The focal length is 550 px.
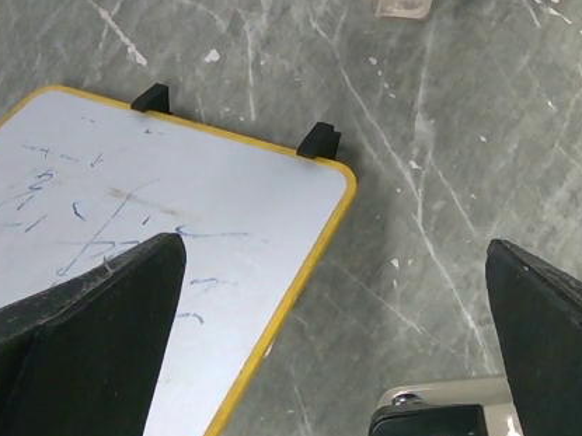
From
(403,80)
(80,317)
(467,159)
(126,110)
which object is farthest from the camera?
(126,110)

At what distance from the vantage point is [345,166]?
0.355 m

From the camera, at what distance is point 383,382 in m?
0.363

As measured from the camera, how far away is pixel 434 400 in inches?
13.22

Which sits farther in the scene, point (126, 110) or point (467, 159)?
point (126, 110)

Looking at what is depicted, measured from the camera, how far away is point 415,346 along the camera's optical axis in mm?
356

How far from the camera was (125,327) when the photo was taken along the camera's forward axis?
117mm

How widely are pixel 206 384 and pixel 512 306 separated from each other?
7.80 inches

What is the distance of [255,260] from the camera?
32.7 cm

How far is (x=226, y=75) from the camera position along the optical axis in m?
0.435

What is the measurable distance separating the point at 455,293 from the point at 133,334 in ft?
0.877

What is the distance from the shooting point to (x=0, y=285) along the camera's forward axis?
35.2 cm

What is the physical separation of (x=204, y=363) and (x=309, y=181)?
12.9cm

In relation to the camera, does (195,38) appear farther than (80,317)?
Yes

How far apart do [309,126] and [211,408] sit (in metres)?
0.208

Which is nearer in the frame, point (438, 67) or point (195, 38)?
point (438, 67)

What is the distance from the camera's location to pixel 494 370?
0.335 metres

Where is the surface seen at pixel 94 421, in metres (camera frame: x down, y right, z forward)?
(0.037, -0.035, 0.104)

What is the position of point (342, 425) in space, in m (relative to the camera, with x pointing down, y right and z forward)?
(0.137, 0.035, 0.371)

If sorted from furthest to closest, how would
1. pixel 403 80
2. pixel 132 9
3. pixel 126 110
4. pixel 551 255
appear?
pixel 132 9 → pixel 126 110 → pixel 403 80 → pixel 551 255

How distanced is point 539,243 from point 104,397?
292 mm

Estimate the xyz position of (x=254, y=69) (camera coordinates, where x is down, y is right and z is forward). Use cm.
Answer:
(-11.6, -2.8, 42.5)

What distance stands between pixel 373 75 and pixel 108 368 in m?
0.319
